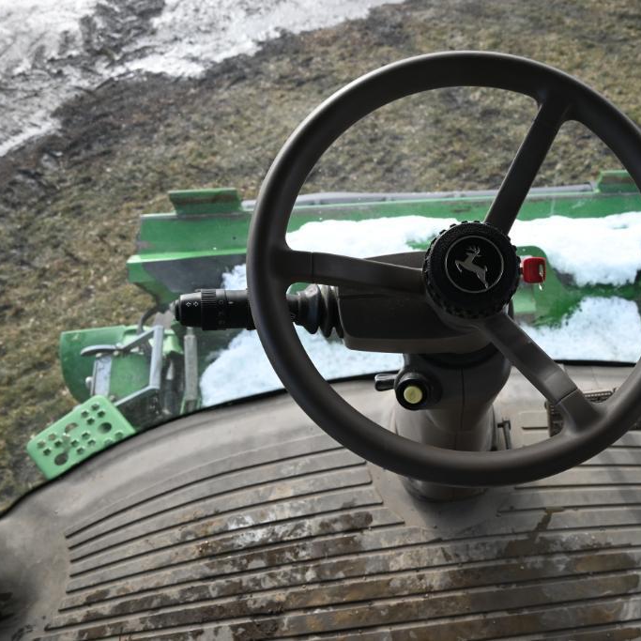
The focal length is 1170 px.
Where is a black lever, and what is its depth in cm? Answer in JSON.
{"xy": [238, 310], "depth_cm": 113.7}
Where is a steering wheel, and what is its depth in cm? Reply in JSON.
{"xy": [463, 290], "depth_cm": 105.6}
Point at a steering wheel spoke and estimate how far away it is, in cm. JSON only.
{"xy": [347, 272], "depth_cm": 109.3}
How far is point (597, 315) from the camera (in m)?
1.67
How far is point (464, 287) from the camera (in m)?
1.06
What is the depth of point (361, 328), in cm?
113.4
